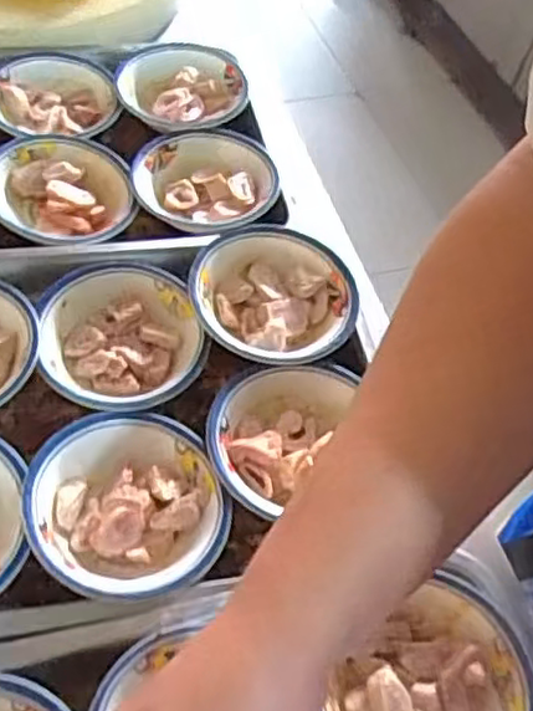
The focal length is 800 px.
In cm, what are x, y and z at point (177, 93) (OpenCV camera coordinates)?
(-8.5, -25.0, 74.7)

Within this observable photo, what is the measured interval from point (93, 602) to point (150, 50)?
0.55 m

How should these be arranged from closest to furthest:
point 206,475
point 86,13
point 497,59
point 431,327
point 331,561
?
point 331,561 → point 431,327 → point 206,475 → point 86,13 → point 497,59

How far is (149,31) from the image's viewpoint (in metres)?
0.81

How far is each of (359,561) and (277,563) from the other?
0.03m

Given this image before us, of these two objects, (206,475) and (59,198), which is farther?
(59,198)

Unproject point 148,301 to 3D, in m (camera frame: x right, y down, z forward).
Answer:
(-0.091, -0.042, 0.606)

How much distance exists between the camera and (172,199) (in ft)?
2.26

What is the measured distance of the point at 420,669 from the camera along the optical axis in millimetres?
487

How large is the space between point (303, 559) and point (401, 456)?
0.185 feet

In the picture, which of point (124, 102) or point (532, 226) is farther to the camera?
point (124, 102)

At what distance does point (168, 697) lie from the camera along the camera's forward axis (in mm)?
296

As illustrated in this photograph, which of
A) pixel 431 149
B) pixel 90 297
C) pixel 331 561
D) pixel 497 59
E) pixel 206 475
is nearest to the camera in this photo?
pixel 331 561

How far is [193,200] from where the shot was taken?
2.258ft

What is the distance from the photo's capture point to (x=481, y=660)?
1.580 ft

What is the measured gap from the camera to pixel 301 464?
1.803ft

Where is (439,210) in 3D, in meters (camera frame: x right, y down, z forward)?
(0.447, -0.378, 2.102)

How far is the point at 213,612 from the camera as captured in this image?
46.6 centimetres

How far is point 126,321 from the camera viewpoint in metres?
0.59

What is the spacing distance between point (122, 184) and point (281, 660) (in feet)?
1.58

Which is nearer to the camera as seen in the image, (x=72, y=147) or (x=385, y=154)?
(x=72, y=147)

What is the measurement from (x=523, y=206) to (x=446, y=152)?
181.8 cm

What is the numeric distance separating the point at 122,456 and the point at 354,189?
1640 millimetres
